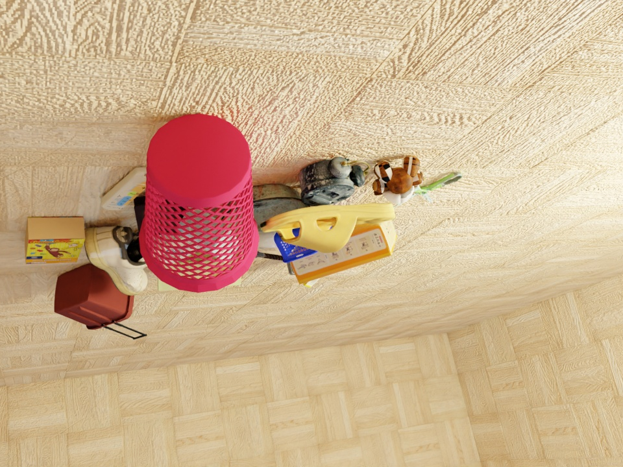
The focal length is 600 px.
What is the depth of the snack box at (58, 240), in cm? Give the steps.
Edges: (25, 240), (84, 240)
Physical size ≈ 10.3 cm
Size in the image = 84 − 25 = 59 px
Distance = focal length × physical size ÷ size in the image = 600 × 10.3 ÷ 59 = 104.7 cm
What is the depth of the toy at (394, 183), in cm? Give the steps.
Edges: (373, 182), (422, 182)
Physical size ≈ 8.5 cm
Size in the image = 422 − 373 = 49 px
Distance = focal length × physical size ÷ size in the image = 600 × 8.5 ÷ 49 = 104.1 cm
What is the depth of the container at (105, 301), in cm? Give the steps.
Edges: (55, 290), (146, 334)
Physical size ≈ 22.4 cm
Size in the image = √((146 − 55)² + (334 − 290)²) = 101 px
Distance = focal length × physical size ÷ size in the image = 600 × 22.4 ÷ 101 = 133.1 cm
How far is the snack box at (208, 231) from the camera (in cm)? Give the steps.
Edges: (177, 228), (237, 228)
Physical size ≈ 10.6 cm
Size in the image = 237 − 177 = 60 px
Distance = focal length × physical size ÷ size in the image = 600 × 10.6 ÷ 60 = 106.0 cm
